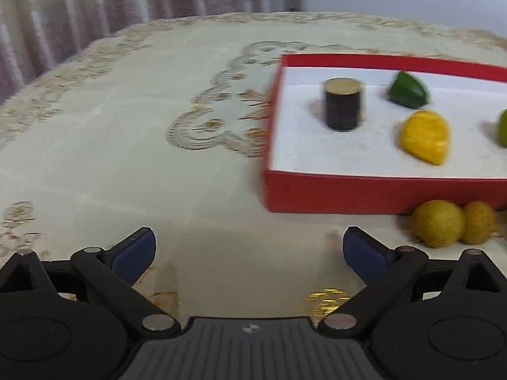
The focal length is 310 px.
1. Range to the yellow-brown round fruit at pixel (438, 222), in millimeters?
142 mm
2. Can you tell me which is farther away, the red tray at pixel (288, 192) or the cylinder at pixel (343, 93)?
The cylinder
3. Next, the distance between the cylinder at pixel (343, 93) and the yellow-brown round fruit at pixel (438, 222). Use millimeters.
123 mm
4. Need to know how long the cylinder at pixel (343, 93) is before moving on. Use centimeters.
4.4 cm
